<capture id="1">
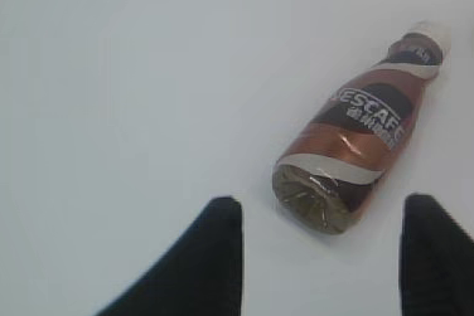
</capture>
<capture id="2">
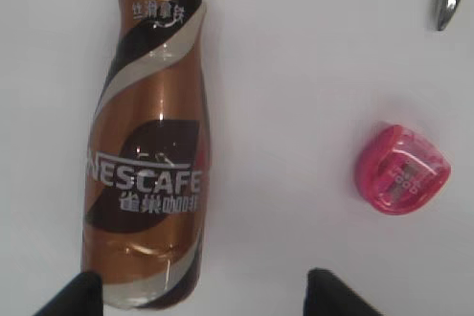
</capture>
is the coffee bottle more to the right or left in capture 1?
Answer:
right
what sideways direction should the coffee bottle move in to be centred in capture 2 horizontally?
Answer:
right
